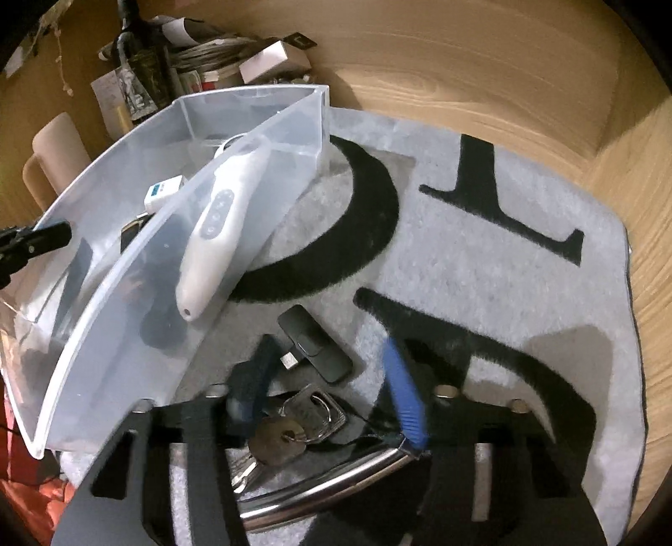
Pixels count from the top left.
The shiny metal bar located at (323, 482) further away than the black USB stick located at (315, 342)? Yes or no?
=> no
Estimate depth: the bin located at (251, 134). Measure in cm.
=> That's 10.7 centimeters.
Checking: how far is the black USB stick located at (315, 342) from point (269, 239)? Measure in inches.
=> My estimate is 3.1 inches.
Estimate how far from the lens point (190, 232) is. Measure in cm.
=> About 9.6 centimeters.
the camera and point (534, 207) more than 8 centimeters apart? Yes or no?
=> yes
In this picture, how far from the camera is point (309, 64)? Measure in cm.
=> 28.1 centimeters from the camera.
